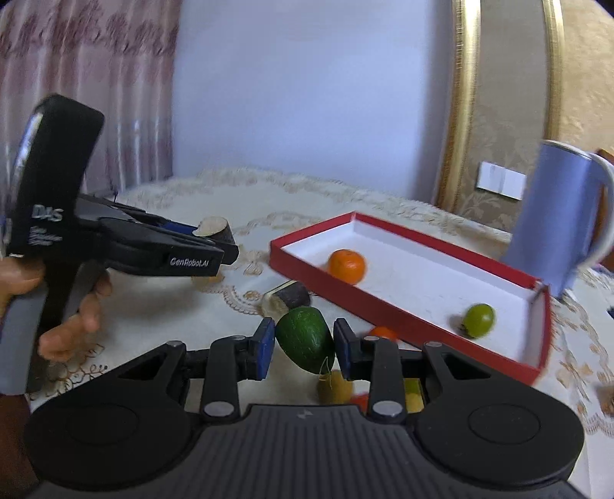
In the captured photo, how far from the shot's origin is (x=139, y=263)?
5.09 inches

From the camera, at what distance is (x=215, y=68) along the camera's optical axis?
1.042 m

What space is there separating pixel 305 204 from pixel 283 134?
2.051 ft

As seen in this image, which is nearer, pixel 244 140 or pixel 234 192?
pixel 234 192

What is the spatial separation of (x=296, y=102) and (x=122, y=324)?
1.033m

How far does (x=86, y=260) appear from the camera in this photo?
11.6 centimetres

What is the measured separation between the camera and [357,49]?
0.841m

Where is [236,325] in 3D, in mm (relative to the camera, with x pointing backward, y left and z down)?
(-250, 60, 63)

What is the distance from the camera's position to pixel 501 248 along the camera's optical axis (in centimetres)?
47.7

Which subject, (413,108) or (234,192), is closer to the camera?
(234,192)

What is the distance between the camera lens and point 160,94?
1.107 meters

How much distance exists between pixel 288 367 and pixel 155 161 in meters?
1.388

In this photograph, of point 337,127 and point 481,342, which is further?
point 337,127

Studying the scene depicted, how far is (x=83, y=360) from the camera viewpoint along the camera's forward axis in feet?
0.585

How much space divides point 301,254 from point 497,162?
794mm

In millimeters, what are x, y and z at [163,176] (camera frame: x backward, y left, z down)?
(-1313, 717, -407)

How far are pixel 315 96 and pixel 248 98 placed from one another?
0.293 meters

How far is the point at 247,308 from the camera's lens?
0.903 feet

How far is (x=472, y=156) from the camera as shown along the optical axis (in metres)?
0.776

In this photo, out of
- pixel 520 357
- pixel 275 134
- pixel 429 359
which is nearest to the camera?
pixel 429 359

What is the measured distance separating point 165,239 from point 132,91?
1.301 metres

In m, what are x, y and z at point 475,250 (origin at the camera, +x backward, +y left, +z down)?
(-0.455, -0.313, -0.010)

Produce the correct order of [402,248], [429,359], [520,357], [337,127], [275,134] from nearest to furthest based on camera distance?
[429,359] → [520,357] → [402,248] → [337,127] → [275,134]
